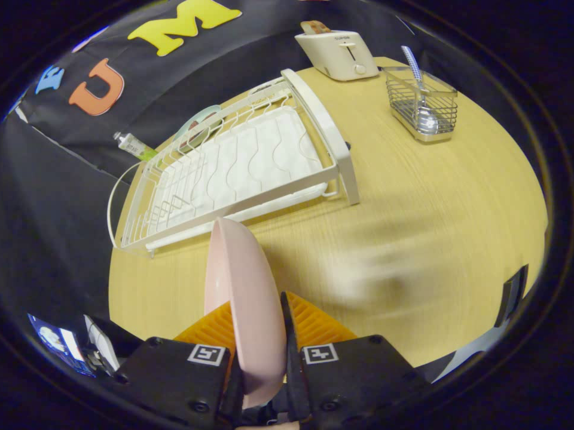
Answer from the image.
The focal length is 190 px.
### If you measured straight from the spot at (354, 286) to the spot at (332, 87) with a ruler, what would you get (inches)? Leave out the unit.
18.3

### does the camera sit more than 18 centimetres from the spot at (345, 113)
Yes.

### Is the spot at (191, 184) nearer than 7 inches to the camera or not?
No.

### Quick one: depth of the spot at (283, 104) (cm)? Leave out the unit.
35.8

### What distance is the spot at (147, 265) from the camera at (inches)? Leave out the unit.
13.0

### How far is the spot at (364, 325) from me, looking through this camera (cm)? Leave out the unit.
14.6

